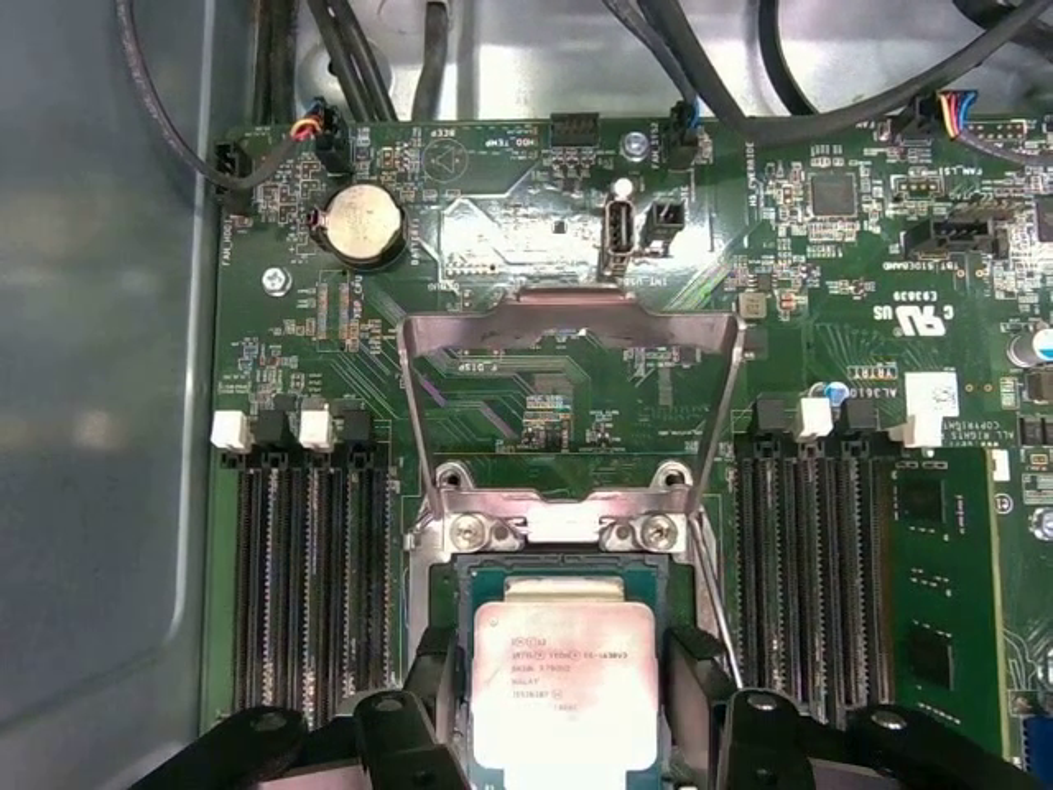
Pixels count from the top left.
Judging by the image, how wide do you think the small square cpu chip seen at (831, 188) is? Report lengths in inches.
0.5 in
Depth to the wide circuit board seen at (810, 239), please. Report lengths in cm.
Around 16.9 cm.
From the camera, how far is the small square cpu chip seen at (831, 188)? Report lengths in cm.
Its depth is about 17.0 cm.
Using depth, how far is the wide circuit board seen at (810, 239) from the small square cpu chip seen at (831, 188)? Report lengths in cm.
About 1.5 cm, straight-line.
